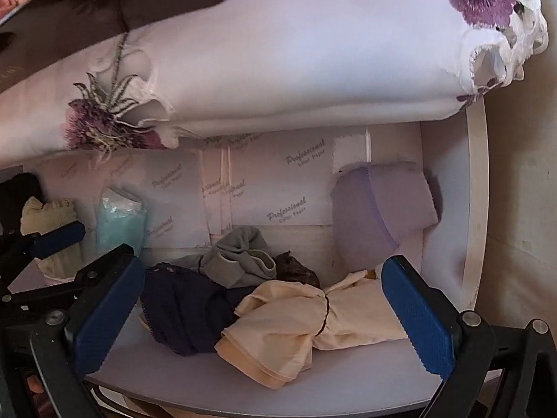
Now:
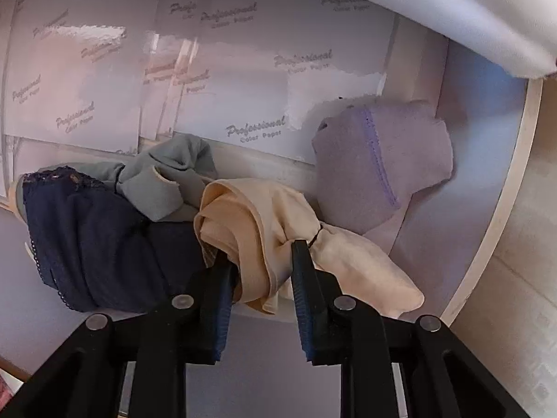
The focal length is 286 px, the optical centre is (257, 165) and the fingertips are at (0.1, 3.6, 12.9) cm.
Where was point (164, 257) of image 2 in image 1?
[235, 313]
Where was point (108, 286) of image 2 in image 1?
[203, 336]
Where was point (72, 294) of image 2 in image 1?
[179, 346]
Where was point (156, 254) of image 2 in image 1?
[232, 309]
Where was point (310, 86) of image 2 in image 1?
[316, 171]
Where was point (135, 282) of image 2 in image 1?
[220, 330]
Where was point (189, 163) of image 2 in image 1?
[244, 247]
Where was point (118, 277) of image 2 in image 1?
[209, 328]
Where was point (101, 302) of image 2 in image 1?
[198, 347]
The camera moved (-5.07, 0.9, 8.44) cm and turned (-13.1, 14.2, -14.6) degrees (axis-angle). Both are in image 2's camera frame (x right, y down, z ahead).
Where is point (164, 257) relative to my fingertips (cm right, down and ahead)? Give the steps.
Same point in image 1: (235, 313)
Lens distortion: too large to triangulate
Depth ≈ 15.7 cm
Right of the camera ≈ -5.5 cm
Down from the camera ≈ 5.4 cm
Offset = (right, down, depth) − fingertips = (-5.5, 5.4, 15.7) − (0.1, 3.6, 12.9) = (-5.6, 1.8, 2.8) cm
Would the fingertips close on that exact spot? no
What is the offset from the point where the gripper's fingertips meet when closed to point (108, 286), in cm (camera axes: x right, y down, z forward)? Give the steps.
Same point in image 1: (203, 336)
Lens distortion: too large to triangulate
Depth ≈ 14.5 cm
Right of the camera ≈ -9.0 cm
Down from the camera ≈ 7.3 cm
Offset = (right, down, depth) − fingertips = (-9.0, 7.3, 14.5) − (0.1, 3.6, 12.9) = (-9.1, 3.7, 1.6) cm
Would the fingertips close on that exact spot? no
